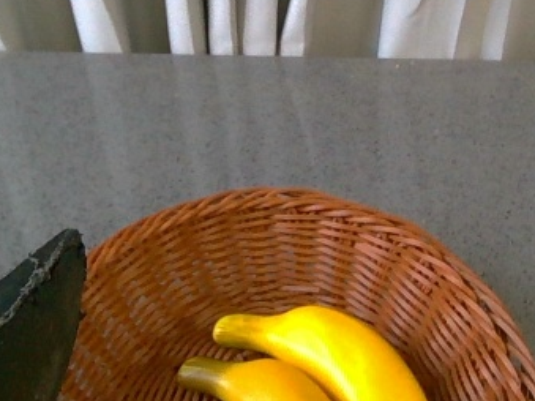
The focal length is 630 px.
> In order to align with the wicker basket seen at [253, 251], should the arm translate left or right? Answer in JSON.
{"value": "left"}
